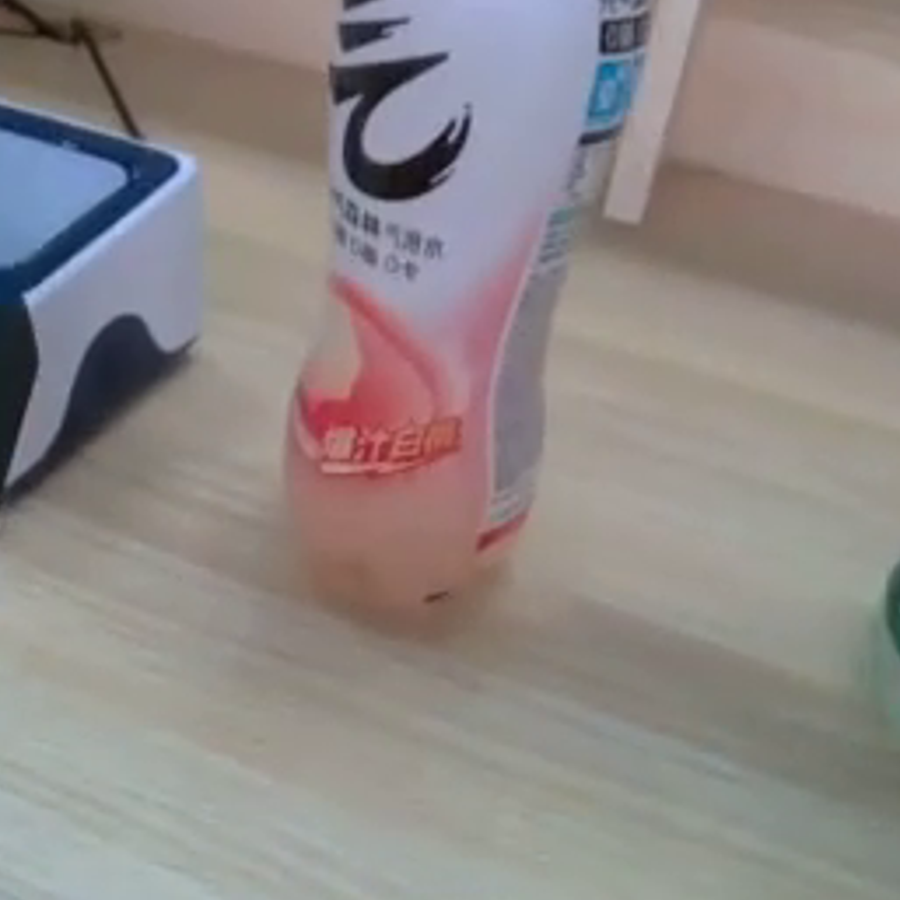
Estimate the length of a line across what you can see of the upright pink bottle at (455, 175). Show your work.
Actual size ≈ 5.6 cm
Edge pixels: (331, 159), (592, 194)
Apparent size = √((592 − 331)² + (194 − 159)²) = 263 px
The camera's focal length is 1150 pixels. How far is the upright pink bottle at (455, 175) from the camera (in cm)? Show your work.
Distance from the camera = focal length × actual size / apparent size = 1150 × 5.6 / 263 = 24.5 cm
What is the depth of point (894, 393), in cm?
44.5
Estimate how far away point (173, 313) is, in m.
0.365
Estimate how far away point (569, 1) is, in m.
0.215
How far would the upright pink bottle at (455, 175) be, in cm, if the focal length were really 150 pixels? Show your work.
Distance from the camera = focal length × actual size / apparent size = 150 × 5.6 / 263 = 3.2 cm
